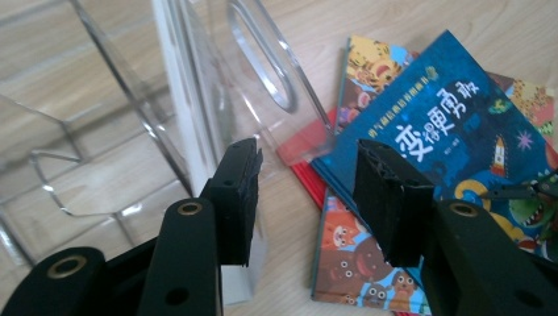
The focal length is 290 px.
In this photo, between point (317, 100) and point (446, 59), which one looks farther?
point (446, 59)

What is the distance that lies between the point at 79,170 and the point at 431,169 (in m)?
0.34

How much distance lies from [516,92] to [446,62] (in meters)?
0.10

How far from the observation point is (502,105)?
1.014 feet

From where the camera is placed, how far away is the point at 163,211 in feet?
0.88

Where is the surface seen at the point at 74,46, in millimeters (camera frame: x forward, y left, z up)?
(270, 195, 106)

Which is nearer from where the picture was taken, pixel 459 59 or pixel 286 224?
pixel 286 224

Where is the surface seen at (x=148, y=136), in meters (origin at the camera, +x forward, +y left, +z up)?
(0.272, 0.125, 0.021)

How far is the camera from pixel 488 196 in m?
0.28

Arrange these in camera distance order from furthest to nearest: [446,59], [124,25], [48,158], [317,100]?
[446,59], [124,25], [48,158], [317,100]

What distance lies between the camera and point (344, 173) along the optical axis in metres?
0.27

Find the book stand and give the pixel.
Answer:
(263, 73)

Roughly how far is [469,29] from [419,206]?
14.87 inches

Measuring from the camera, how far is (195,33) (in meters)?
0.16

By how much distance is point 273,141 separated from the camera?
28.8 centimetres

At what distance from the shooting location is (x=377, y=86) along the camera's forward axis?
29.5 cm

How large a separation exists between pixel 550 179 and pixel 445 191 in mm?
89

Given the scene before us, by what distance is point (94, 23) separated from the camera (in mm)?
160
